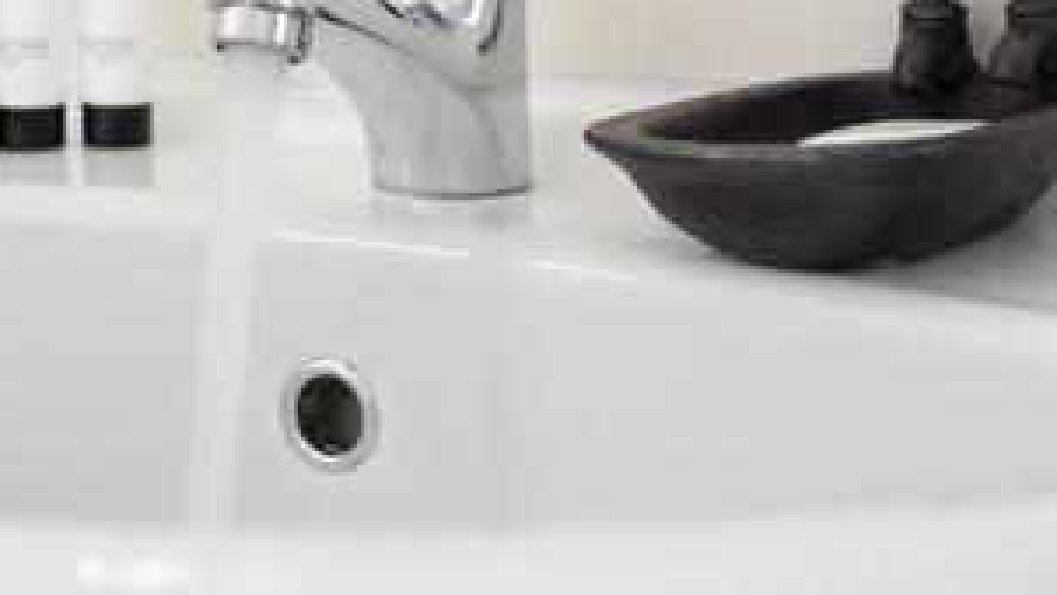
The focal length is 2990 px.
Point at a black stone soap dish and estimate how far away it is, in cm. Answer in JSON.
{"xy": [897, 180], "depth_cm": 77.6}
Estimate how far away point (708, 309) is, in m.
0.81
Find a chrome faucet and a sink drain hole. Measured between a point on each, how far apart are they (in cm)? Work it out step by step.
Chrome faucet: at (411, 8), depth ≈ 89.7 cm
Sink drain hole: at (330, 414), depth ≈ 87.4 cm
Gap across the image ≈ 12.1 cm
Depth gap = 89.7 - 87.4 = 2.3 cm
Total distance = √(gap across the image² + depth gap²) = √(12.1² + 2.3²) = 12.3 cm
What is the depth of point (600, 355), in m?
0.83
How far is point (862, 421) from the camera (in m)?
0.78
